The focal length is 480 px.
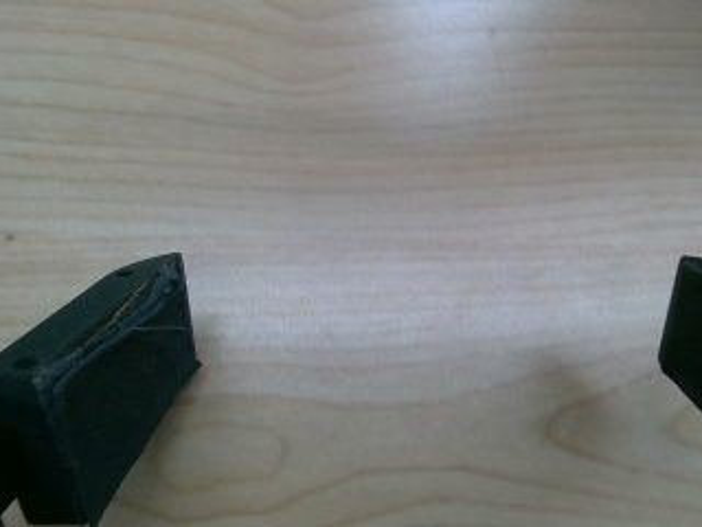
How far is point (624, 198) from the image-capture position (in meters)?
0.124

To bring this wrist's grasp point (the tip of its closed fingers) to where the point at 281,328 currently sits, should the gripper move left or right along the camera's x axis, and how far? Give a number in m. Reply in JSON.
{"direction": "left", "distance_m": 0.031}

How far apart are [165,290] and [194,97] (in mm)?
70

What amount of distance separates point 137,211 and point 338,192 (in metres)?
0.048

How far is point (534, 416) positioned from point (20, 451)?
3.53 inches

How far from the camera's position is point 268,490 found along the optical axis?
9.1 centimetres

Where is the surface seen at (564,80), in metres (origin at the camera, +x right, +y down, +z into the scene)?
(0.065, -0.055, 0.139)

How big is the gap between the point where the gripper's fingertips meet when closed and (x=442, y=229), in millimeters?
17

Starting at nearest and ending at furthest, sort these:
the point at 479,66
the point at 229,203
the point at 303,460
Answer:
the point at 303,460, the point at 229,203, the point at 479,66

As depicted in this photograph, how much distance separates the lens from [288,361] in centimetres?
10.1

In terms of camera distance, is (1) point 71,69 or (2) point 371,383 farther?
(1) point 71,69

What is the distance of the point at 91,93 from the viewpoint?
0.411 ft

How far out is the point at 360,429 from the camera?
0.097 metres

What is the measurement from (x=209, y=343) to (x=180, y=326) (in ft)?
0.070

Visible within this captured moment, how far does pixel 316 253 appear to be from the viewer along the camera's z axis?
11.2cm

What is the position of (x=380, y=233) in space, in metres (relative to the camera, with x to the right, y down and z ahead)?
(0.007, -0.007, 0.115)

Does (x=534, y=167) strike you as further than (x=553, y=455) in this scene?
Yes

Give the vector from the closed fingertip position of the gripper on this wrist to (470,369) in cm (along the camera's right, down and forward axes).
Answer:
(1.0, 1.7, -0.9)

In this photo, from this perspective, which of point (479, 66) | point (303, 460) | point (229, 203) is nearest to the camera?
point (303, 460)

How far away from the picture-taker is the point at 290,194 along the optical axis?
11.8cm

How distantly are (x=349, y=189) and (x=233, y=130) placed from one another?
1.35 inches

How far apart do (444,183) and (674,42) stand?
0.331 feet

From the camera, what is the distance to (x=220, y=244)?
11.1 cm

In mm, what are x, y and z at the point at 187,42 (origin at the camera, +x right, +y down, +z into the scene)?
(-46, -62, 134)

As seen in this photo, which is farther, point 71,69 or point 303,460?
point 71,69

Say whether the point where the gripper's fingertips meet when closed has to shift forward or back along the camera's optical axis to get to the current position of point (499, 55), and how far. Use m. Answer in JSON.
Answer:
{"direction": "forward", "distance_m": 0.029}

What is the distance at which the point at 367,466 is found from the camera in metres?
0.094
